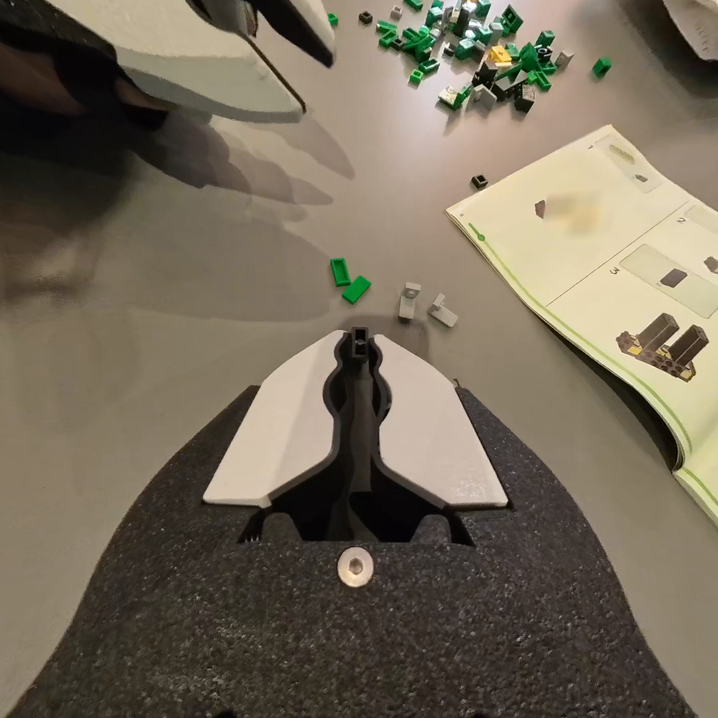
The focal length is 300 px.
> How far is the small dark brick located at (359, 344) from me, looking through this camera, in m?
0.144 meters
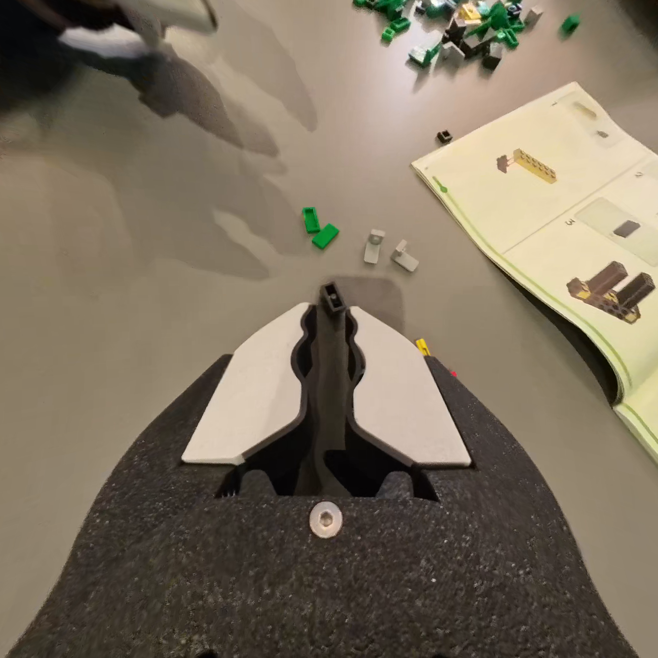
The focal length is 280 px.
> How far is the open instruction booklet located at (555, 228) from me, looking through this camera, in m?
0.181 meters
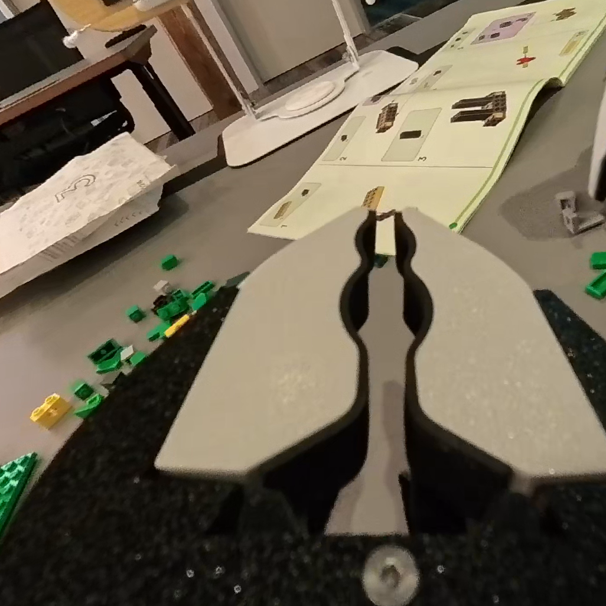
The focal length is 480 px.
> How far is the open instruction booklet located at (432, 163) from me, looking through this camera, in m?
0.308 meters
